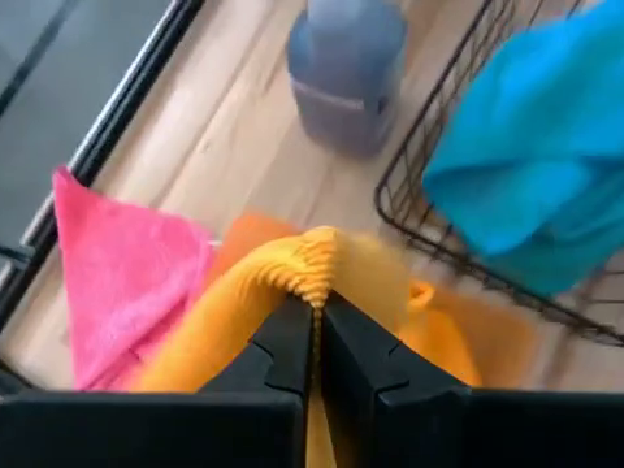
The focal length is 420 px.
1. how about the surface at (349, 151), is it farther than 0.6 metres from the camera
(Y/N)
N.
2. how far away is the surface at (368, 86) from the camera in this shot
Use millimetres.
332 millimetres.
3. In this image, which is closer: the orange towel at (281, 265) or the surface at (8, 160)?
The orange towel at (281, 265).
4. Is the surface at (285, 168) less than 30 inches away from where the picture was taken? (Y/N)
Y.
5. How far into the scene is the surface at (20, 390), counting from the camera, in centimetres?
41.6 centimetres.
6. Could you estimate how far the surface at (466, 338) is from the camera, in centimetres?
38.4 centimetres.
